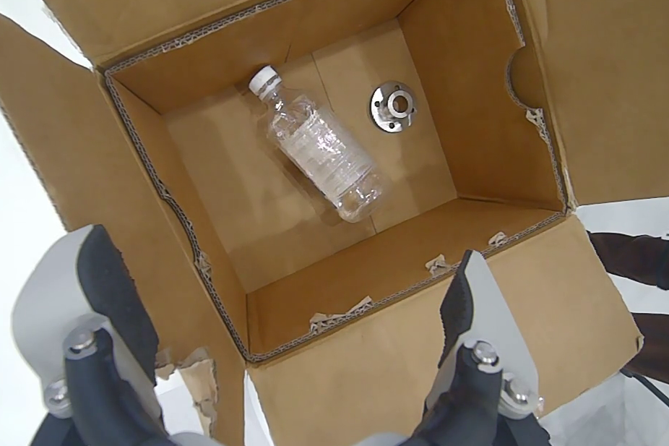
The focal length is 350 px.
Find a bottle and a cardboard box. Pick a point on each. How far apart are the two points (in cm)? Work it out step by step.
Bottle: at (305, 129), depth ≈ 35.3 cm
Cardboard box: at (574, 49), depth ≈ 23.6 cm
Gap across the image ≈ 19.2 cm
Depth gap = 35.3 - 23.6 = 11.7 cm
Distance = sqrt(gap across the image^2 + depth gap^2) = sqrt(19.2^2 + 11.7^2) = 22.5 cm
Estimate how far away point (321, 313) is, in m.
0.289
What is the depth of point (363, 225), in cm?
41.9
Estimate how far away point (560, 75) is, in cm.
25.0
